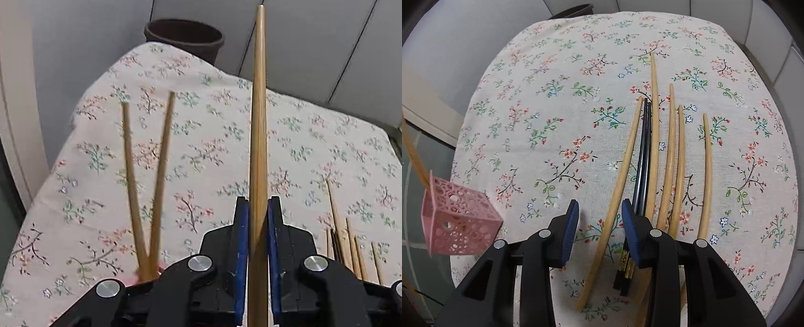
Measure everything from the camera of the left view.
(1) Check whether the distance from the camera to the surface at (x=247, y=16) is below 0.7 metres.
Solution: no
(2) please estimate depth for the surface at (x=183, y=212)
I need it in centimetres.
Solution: 36.2 centimetres
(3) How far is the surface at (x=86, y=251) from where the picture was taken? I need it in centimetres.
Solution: 29.7 centimetres
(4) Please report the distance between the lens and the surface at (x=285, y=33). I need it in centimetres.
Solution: 98.9 centimetres
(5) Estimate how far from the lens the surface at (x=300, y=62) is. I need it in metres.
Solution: 1.054 metres
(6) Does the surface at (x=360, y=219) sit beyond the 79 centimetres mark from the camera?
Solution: no
